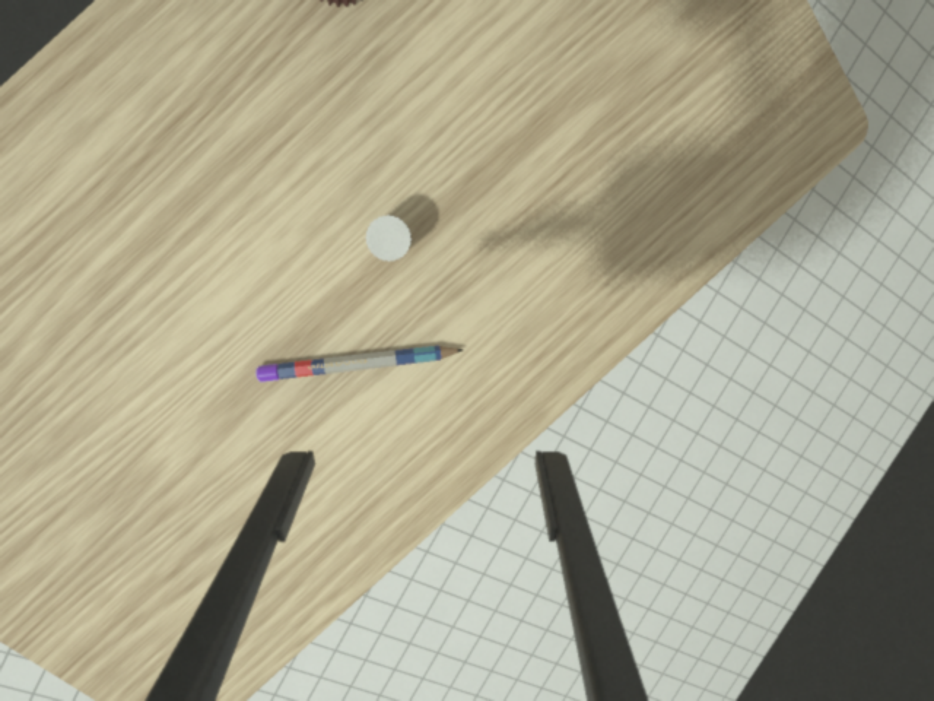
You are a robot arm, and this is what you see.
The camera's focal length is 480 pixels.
Q: Shift needed to aim at the cap located at 388,238, excluding any forward motion, in inches? Roughly is fine.
A: left by 1 in; up by 1 in
Q: what sideways move puts the gripper in line with the pencil located at 353,362, in inches? Roughly is fine.
A: left by 2 in
Q: In the wrist cam, what up/down offset separates the end effector's pointing axis from the spot at pixel 69,571, in inches? Roughly is fine.
A: down by 6 in
